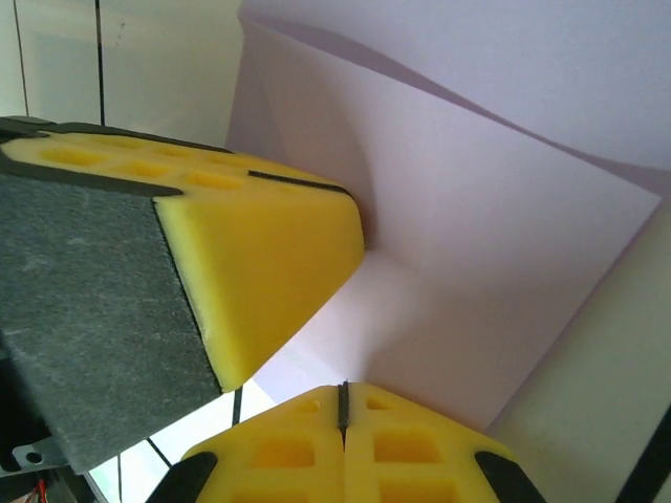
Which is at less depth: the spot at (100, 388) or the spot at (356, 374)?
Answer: spot at (100, 388)
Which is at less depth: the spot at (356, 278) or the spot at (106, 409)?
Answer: spot at (106, 409)
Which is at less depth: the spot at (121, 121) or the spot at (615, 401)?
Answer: spot at (615, 401)
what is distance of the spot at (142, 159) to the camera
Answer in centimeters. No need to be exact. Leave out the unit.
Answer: 8
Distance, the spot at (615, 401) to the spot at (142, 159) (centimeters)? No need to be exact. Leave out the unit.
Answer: 10
